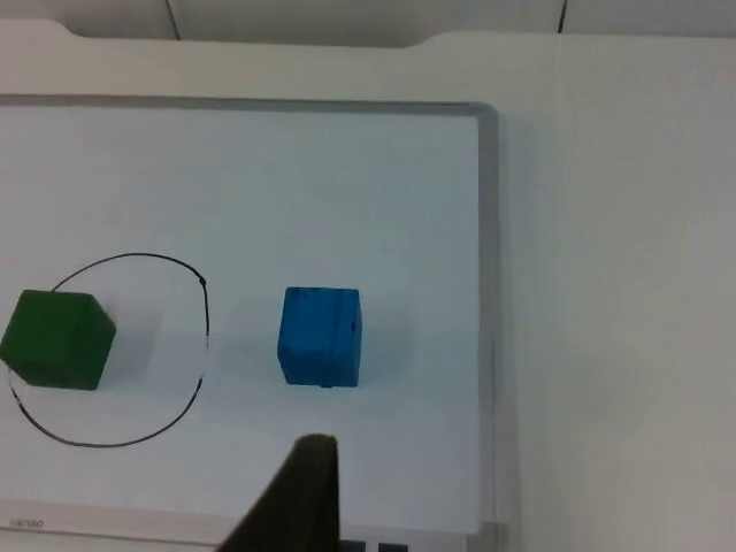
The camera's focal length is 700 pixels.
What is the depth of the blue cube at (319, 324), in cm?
48.4
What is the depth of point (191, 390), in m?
0.484
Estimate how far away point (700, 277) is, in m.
0.511
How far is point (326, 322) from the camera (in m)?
0.445
